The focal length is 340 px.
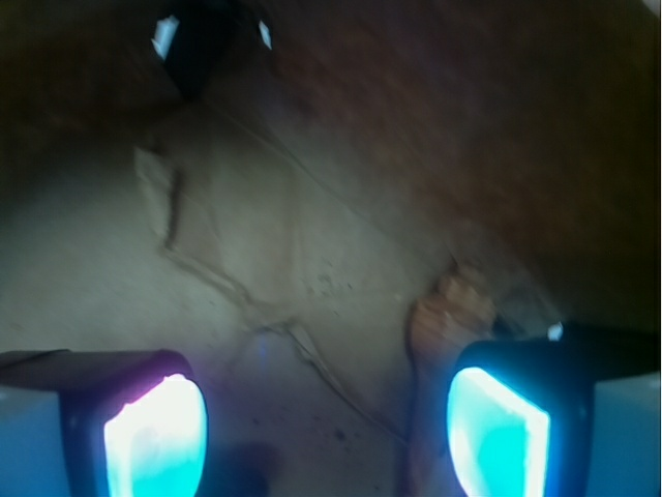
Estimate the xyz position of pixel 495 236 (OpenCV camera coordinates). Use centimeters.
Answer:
(6.6, -0.6, 12.1)

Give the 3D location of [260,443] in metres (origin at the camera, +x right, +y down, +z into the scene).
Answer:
(-0.017, 0.059, 0.104)

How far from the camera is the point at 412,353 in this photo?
0.119m

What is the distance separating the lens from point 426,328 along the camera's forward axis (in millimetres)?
115

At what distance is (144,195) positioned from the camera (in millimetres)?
115

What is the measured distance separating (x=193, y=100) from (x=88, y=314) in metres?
0.080

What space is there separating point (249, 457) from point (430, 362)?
2.59 inches

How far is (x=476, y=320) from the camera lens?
0.114 meters

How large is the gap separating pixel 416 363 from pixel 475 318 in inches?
1.00

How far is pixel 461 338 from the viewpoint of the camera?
4.38 inches

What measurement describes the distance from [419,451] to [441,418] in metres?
0.013

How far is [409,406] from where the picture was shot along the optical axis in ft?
0.376

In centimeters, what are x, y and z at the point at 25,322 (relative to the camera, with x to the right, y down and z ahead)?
(-8.8, 2.1, 9.7)

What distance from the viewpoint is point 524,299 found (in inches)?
4.74

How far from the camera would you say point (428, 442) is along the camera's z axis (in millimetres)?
111

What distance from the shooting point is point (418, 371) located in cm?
11.7
